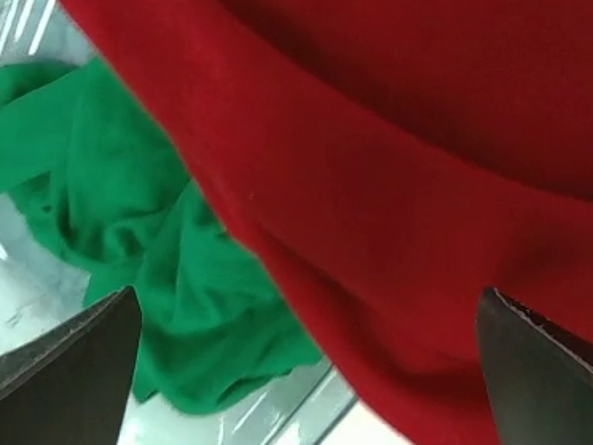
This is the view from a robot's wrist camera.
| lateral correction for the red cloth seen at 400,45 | Right by 0.9 in. |
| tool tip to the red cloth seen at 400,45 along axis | 2.1 in. |
